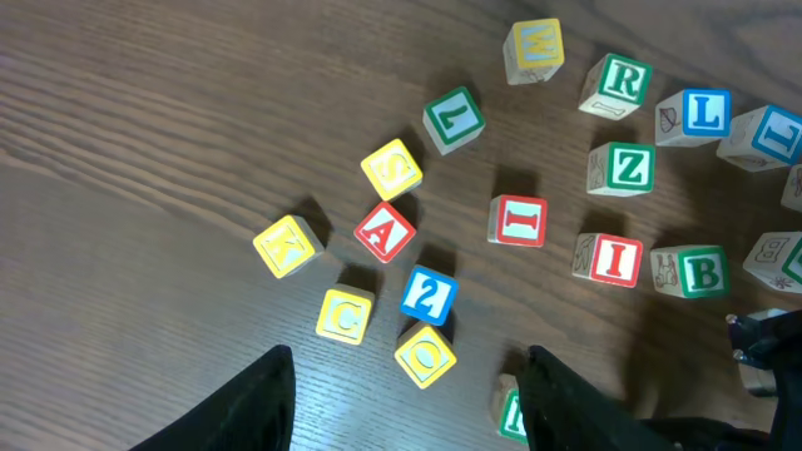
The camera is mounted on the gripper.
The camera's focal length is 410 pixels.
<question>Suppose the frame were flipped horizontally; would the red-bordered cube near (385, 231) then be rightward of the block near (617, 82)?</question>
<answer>yes</answer>
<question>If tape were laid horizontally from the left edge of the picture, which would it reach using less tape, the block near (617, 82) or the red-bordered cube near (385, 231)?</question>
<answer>the red-bordered cube</answer>
